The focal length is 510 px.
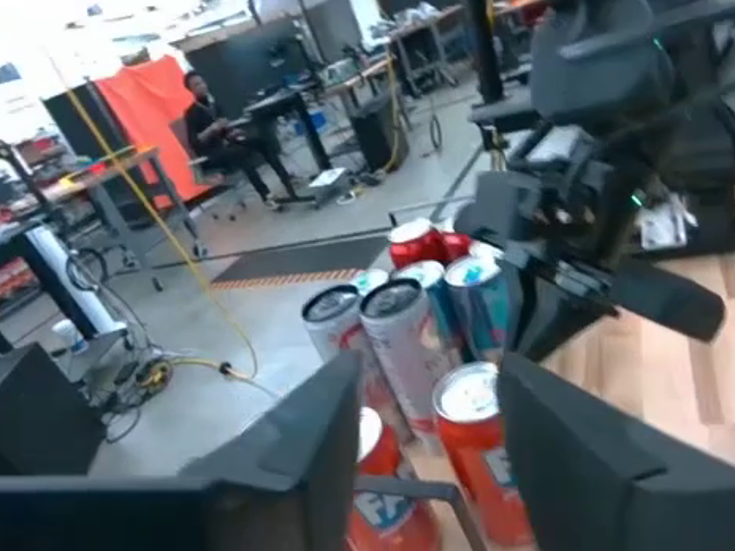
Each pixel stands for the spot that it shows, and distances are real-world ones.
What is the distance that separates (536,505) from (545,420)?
1.7cm

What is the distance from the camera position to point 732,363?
474mm

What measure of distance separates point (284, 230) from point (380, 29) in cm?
254.6

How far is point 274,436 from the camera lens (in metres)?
0.07

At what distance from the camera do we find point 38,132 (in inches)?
199.96

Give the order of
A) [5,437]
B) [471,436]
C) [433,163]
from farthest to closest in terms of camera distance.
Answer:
[433,163] > [5,437] > [471,436]

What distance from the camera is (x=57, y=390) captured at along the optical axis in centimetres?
233.0

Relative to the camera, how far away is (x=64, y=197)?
11.701 ft

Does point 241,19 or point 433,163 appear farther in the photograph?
point 241,19

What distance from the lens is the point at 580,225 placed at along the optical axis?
291 millimetres

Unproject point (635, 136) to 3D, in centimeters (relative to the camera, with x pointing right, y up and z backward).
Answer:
(15.6, 8.0, -29.2)

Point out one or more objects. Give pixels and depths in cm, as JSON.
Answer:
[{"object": "people", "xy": [214, 122], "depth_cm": 426.7}]

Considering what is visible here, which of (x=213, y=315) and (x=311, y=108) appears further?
(x=311, y=108)

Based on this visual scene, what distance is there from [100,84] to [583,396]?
18.310 ft

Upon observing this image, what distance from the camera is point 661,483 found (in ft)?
0.18

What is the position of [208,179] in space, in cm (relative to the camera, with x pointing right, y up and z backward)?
(-151.7, 91.5, -495.5)

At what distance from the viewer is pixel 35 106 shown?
5034 mm

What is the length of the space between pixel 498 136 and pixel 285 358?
1.70 meters
